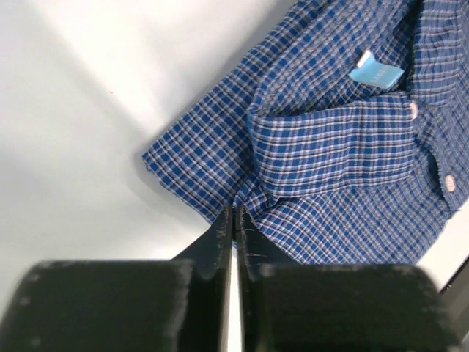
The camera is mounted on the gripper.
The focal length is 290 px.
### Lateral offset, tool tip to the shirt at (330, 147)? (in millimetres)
Right: 56 millimetres

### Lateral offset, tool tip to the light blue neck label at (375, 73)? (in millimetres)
Right: 84 millimetres

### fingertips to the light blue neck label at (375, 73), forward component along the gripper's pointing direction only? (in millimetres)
About 72 millimetres

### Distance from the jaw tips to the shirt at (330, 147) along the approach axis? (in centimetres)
About 3.6 centimetres

